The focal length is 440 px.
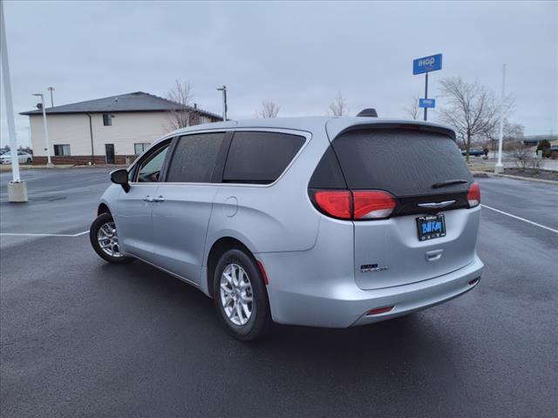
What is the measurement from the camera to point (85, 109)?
49.7 metres

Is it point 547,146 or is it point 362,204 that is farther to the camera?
point 547,146

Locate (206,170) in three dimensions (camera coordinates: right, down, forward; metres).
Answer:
(-0.70, -0.37, 4.21)

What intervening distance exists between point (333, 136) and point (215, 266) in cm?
165

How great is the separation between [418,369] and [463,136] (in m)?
36.6

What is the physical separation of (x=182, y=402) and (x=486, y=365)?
2.26m

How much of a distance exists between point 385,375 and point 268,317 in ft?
3.19

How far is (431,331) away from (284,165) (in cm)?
203

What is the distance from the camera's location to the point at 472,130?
35.3 meters

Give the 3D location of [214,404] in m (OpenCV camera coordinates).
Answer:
(-0.42, 1.28, 2.87)

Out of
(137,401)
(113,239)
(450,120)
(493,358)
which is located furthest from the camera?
(450,120)

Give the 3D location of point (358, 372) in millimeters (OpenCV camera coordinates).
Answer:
(591, 1212, 3260)

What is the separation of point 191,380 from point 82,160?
50.9 m

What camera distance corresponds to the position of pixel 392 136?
338cm

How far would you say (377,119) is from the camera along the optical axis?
3.32m

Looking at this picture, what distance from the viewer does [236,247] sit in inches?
145

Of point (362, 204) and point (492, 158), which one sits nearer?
point (362, 204)

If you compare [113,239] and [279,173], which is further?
[113,239]

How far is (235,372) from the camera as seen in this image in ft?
10.7

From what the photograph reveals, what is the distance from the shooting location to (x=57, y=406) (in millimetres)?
2873

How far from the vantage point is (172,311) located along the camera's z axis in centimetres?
448

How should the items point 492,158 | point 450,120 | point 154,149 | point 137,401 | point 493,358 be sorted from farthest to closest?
1. point 492,158
2. point 450,120
3. point 154,149
4. point 493,358
5. point 137,401

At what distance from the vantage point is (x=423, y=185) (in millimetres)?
3307
